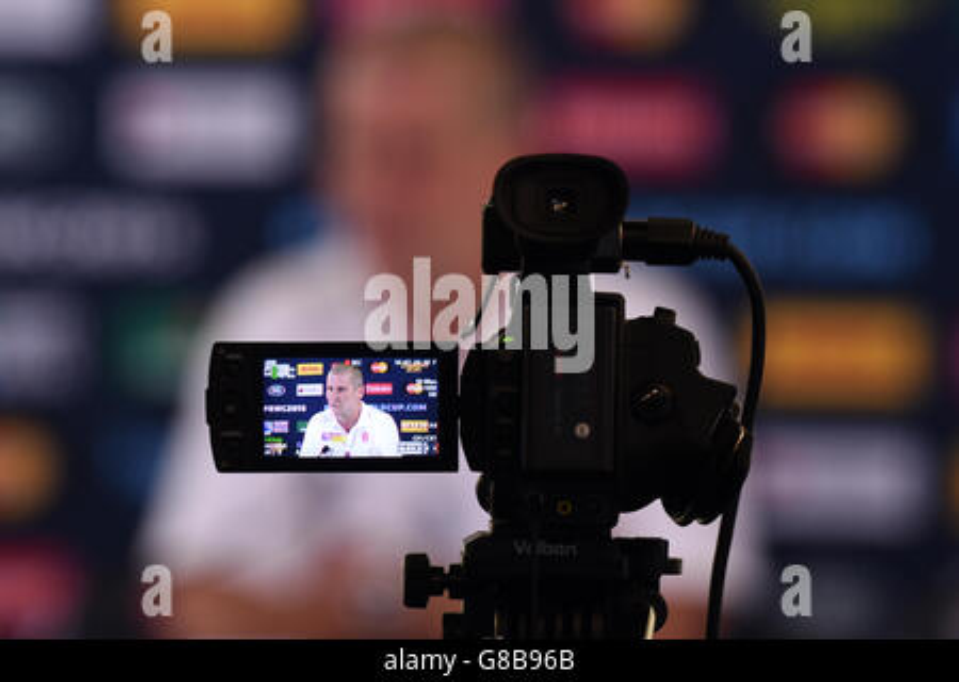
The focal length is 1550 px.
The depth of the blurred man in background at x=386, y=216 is 164.3 centimetres.
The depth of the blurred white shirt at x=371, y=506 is 161.9 centimetres.
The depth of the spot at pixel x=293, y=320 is 162.1 centimetres.
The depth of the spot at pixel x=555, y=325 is 103.9 centimetres.
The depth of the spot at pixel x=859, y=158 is 161.2 centimetres.
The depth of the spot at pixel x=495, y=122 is 162.8 centimetres.
